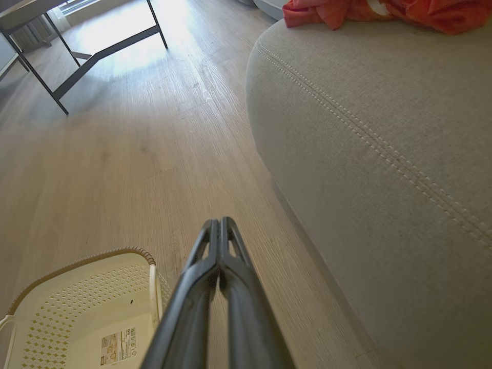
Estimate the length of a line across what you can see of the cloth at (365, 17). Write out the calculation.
Actual size ≈ 21.6 cm
Edges: (284, 17), (489, 17)
Apparent size = 489 − 284 = 205 px
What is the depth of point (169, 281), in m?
0.561
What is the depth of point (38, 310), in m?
0.461
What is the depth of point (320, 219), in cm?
32.1
